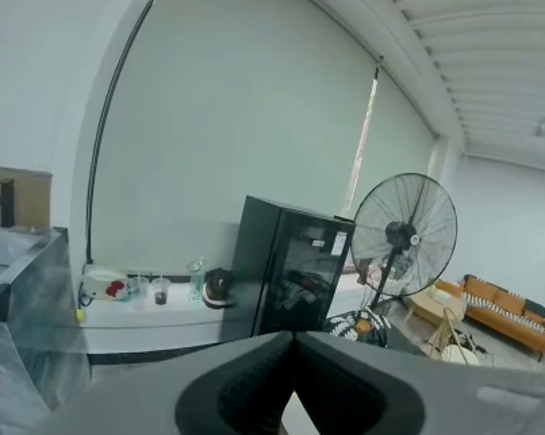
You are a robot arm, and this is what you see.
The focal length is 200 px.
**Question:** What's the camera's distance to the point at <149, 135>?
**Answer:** The z-distance from the camera to the point at <149, 135> is 0.947 m.

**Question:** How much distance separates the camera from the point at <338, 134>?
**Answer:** In this image, the depth of the point at <338, 134> is roughly 1.533 m.

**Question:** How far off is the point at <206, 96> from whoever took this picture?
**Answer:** The depth of the point at <206, 96> is 1.029 m.

